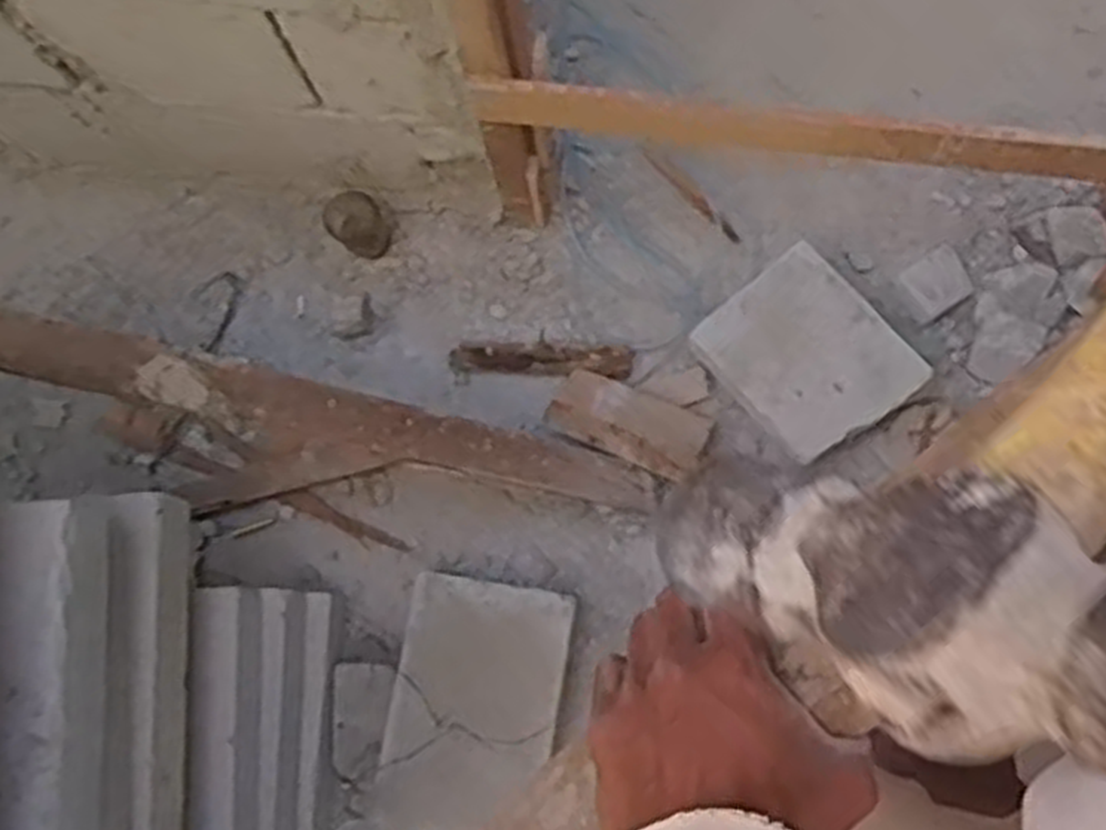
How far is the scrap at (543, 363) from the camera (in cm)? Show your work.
Edges: (449, 354), (634, 363)
Actual span ≈ 25.0 cm
Span in pixels = √((634 − 449)² + (363 − 354)²) = 185 px
Focal length ≈ 1050 px
Distance = focal length × actual span / span in pixels = 1050 × 25.0 / 185 = 141.9 cm
